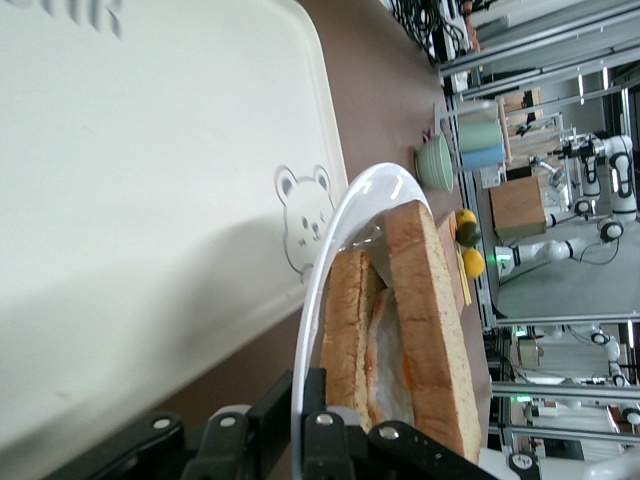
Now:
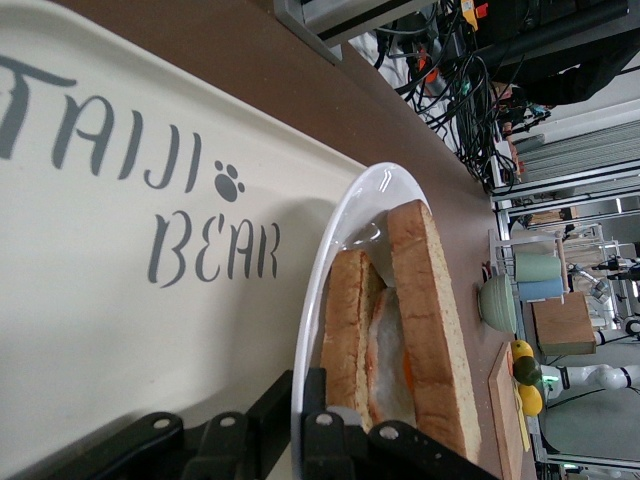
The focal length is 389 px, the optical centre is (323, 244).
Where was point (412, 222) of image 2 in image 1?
moved
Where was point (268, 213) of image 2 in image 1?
out of view
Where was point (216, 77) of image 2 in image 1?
out of view
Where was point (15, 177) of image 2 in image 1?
out of view
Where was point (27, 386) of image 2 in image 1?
out of view
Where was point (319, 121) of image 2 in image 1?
out of view
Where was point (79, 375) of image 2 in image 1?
out of view
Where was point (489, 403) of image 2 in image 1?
hidden
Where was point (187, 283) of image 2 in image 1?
out of view
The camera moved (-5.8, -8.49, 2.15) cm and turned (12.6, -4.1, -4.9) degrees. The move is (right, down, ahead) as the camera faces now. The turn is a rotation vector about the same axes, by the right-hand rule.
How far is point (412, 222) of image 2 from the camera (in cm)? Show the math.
Same point in image 1: it moved, so can't triangulate
Depth by eye: about 21.4 cm
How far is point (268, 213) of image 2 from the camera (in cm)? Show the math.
Same point in image 1: out of view, so can't triangulate
Depth by eye: about 21.3 cm
